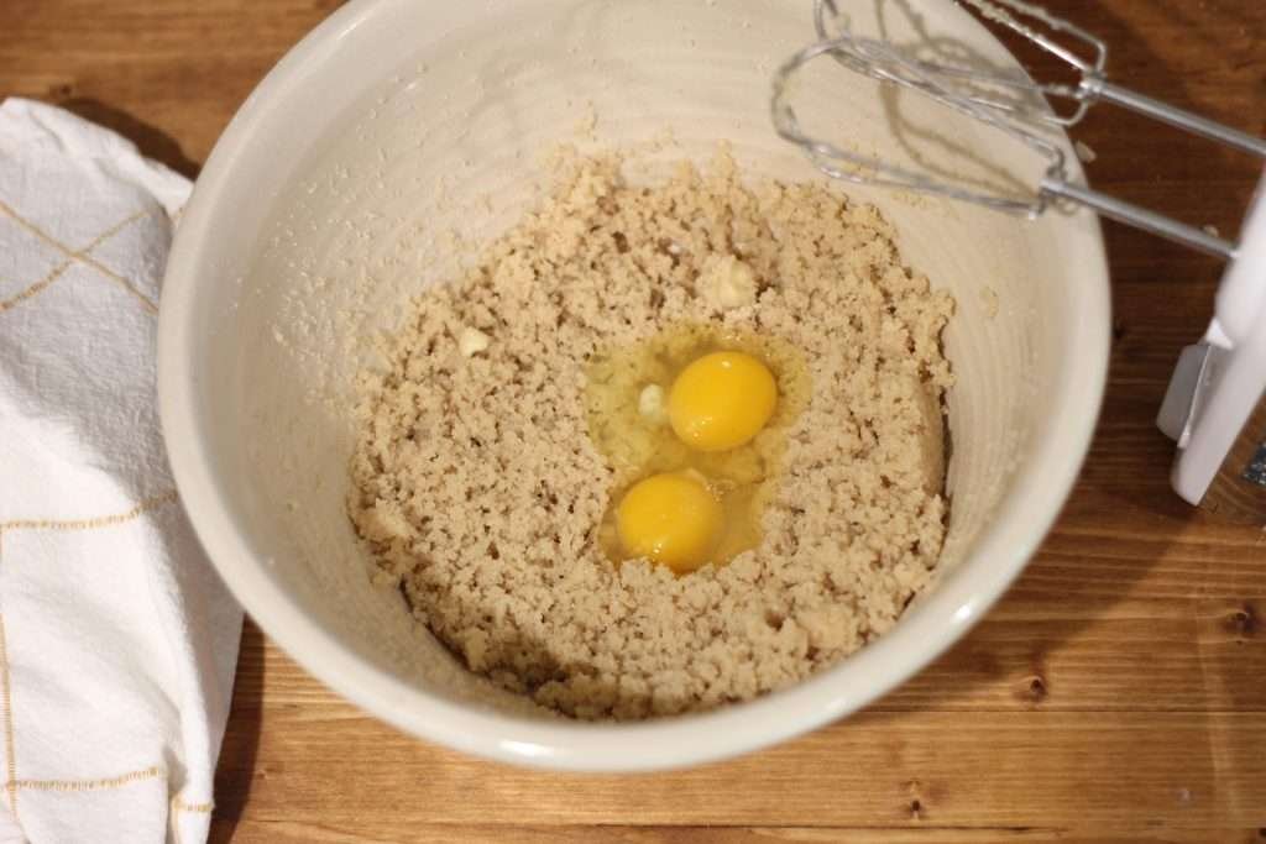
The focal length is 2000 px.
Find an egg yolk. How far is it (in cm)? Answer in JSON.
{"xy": [670, 520], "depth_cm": 70.2}
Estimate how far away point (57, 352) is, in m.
0.754
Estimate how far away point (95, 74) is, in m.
0.847
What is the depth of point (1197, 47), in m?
0.789
